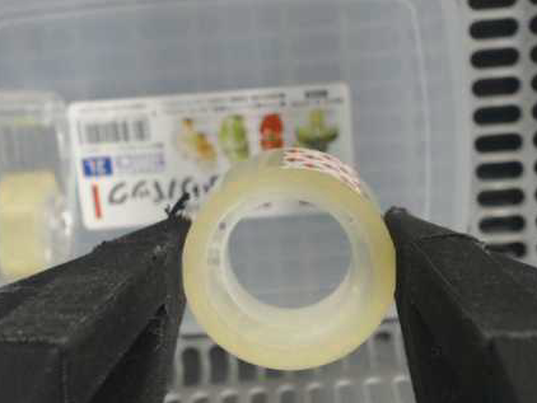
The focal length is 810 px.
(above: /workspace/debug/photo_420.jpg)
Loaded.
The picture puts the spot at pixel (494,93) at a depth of 39.9 cm.
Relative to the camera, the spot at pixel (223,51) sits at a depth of 32.3 cm.
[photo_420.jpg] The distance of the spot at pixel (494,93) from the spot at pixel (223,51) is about 15.1 cm.
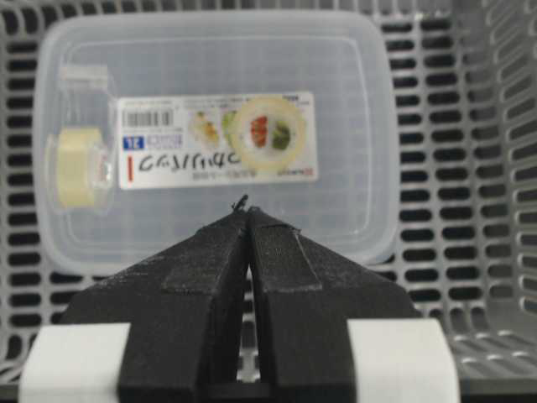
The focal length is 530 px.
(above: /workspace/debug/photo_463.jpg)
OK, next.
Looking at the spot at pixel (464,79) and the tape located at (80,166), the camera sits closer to the tape located at (80,166).
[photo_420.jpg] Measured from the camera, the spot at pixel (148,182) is 33.5 cm away.
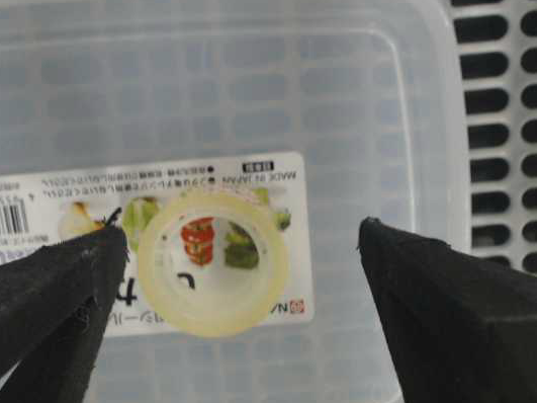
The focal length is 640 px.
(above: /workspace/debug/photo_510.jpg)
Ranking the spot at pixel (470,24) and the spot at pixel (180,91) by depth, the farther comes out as the spot at pixel (470,24).
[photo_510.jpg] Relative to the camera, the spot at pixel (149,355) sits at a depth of 19.7 cm.
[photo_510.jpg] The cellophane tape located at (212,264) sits 19.0 cm from the camera.
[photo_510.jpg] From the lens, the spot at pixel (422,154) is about 18.6 cm away.
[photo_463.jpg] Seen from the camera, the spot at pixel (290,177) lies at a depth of 30.3 cm.
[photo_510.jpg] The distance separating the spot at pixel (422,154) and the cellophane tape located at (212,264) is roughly 6.9 cm.
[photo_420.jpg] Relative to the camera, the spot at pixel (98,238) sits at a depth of 34.1 cm.
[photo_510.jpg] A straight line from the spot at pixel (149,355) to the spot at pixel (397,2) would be 12.6 cm long.
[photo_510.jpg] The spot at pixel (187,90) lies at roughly 18.1 cm from the camera.
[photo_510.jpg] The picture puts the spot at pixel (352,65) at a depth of 18.1 cm.
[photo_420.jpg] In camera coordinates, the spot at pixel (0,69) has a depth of 32.7 cm.
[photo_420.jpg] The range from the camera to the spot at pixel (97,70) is 32.6 cm.
